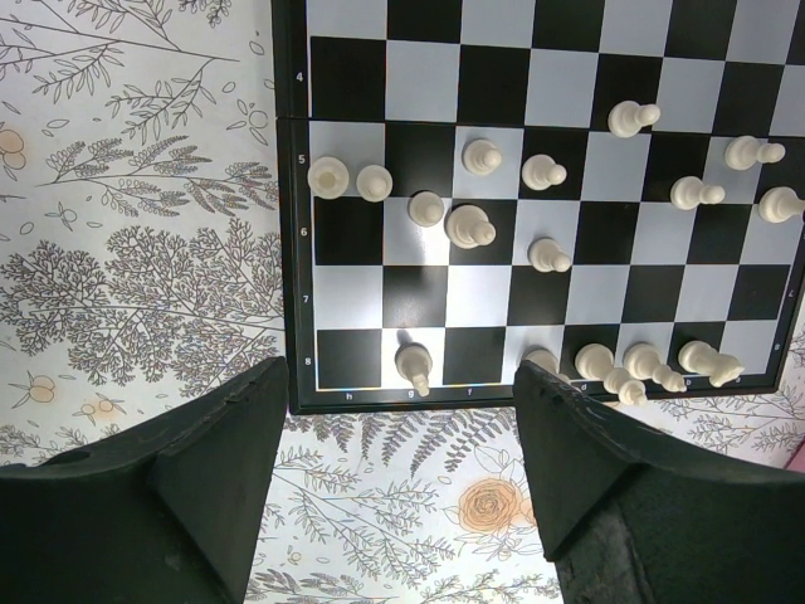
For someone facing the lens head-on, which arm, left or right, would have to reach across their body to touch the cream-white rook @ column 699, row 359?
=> right
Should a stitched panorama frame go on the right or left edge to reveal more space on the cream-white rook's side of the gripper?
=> right
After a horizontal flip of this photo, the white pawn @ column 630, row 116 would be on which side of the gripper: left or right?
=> left
